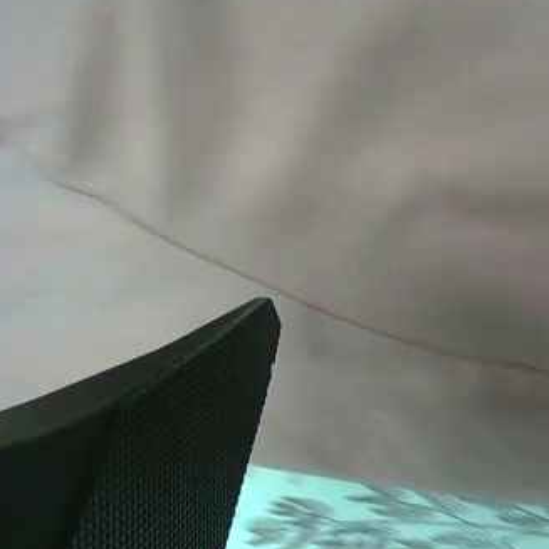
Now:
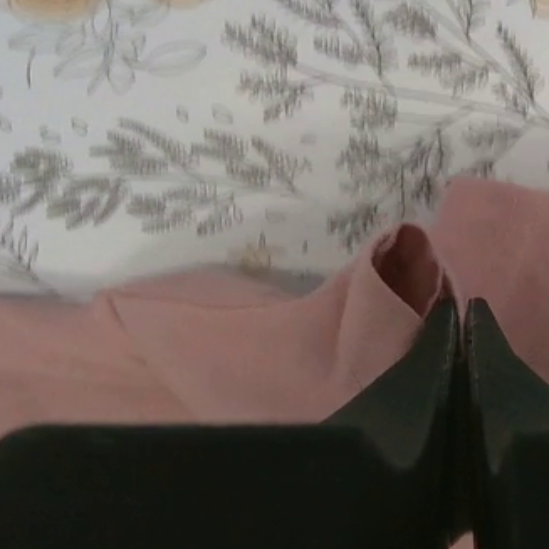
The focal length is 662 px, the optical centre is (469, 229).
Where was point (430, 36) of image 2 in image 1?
out of view
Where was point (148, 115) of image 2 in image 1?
out of view
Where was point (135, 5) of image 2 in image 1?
out of view
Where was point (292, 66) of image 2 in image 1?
out of view
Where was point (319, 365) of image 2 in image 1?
out of view
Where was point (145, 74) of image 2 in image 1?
out of view
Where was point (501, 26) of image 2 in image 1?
out of view
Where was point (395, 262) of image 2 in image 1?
moved
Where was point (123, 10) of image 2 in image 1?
out of view
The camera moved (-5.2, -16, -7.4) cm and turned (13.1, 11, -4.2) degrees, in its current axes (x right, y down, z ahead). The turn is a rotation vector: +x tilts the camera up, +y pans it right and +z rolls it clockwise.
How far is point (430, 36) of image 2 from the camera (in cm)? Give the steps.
Match in image 1: out of view, so can't triangulate
Estimated depth ≈ 21.4 cm
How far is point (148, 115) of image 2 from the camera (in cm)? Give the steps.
Match in image 1: out of view, so can't triangulate
Estimated depth ≈ 21.5 cm
